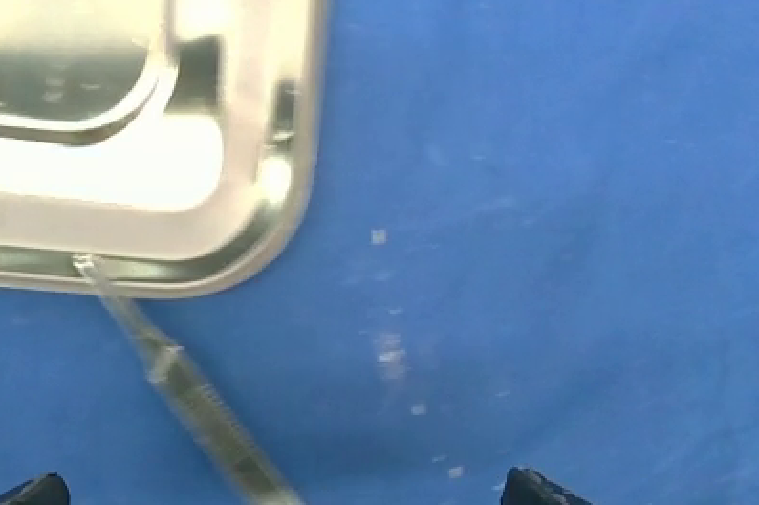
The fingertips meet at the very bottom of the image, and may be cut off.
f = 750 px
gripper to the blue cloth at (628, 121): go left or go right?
right

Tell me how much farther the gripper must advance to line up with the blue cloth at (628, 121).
0.104 m from the fingertips.

